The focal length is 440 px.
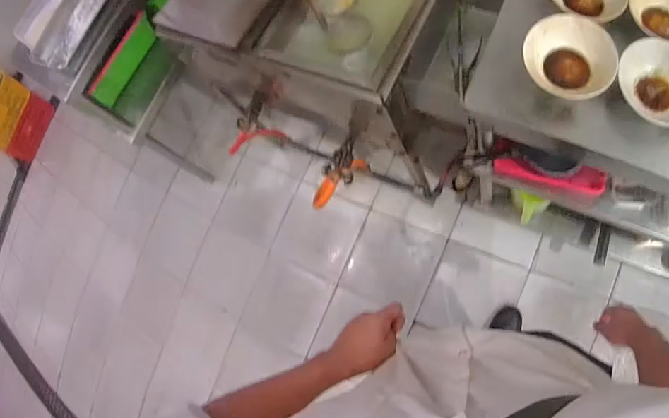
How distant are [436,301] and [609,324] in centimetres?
81.4

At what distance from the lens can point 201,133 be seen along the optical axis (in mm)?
1790

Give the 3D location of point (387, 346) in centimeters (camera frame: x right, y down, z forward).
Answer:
(6.7, 18.8, 57.1)

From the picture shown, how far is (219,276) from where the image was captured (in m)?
1.63

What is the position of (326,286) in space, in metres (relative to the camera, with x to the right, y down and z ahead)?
(-0.033, 0.276, 1.547)

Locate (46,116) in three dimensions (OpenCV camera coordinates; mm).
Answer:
(-1943, -529, 2377)

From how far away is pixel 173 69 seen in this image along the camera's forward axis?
1312mm

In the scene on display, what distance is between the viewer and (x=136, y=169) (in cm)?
184.8

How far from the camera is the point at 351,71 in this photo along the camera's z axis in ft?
2.76

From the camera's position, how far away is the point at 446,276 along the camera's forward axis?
55.51 inches

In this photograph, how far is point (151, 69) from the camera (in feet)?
4.51

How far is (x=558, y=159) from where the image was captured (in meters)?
0.81

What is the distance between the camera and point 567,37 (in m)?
0.60
